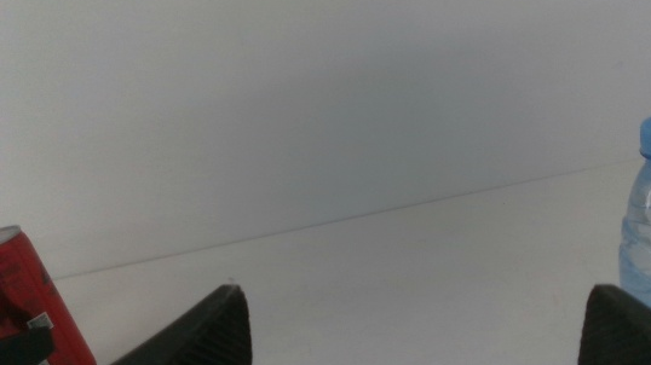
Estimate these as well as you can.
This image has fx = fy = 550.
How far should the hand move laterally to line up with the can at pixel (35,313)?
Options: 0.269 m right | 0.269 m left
0.269 m left

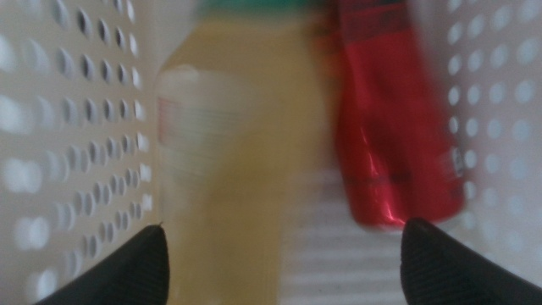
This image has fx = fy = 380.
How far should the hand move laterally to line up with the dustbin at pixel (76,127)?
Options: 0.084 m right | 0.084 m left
0.084 m left

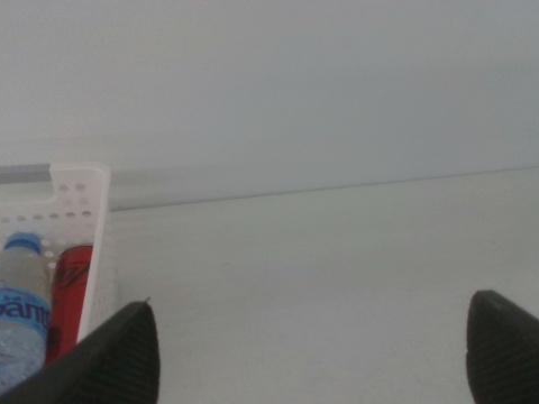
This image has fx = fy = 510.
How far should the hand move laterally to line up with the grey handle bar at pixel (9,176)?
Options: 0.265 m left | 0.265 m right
0.265 m left

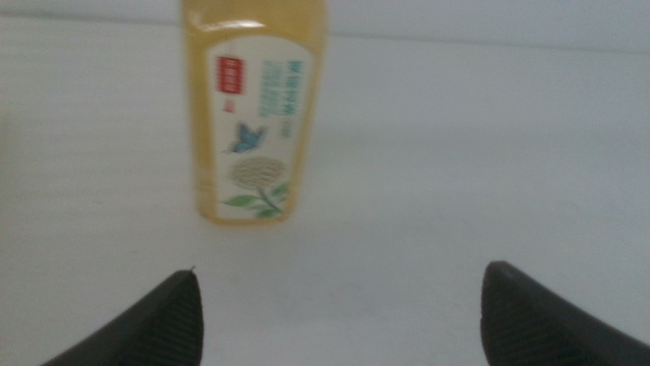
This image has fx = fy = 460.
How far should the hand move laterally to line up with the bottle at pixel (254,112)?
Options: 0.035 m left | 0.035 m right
0.035 m left

